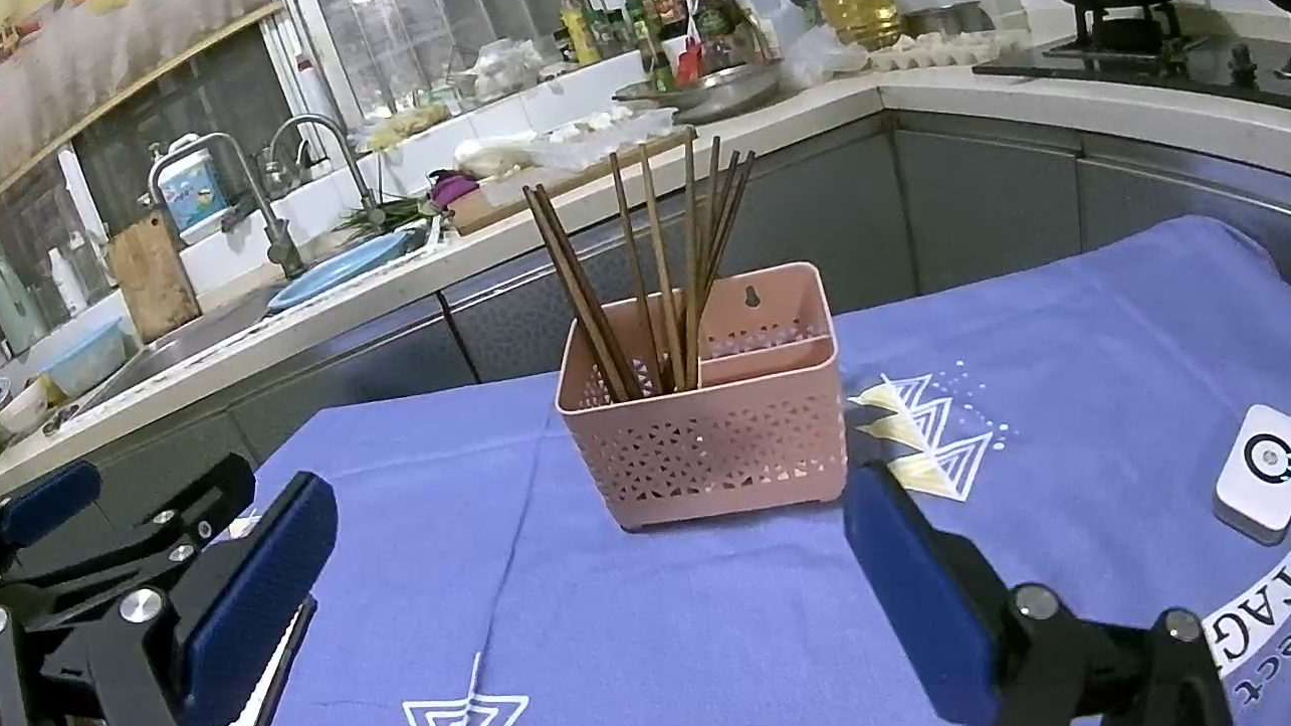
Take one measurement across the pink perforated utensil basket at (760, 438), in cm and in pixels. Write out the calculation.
Real size ~ 15.3 cm
Edge pixels: (563, 418), (838, 377)
Size in the image = sqrt((838 - 563)**2 + (418 - 377)**2) = 278 px
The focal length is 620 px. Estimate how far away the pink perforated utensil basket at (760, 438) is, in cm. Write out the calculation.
Depth = focal length * real size / size in the image = 620 * 15.3 / 278 = 34.1 cm
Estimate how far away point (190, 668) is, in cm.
6.0
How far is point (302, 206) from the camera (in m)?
1.219
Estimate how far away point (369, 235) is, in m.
1.142
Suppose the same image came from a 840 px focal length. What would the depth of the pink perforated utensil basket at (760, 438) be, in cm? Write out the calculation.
Depth = focal length * real size / size in the image = 840 * 15.3 / 278 = 46.2 cm
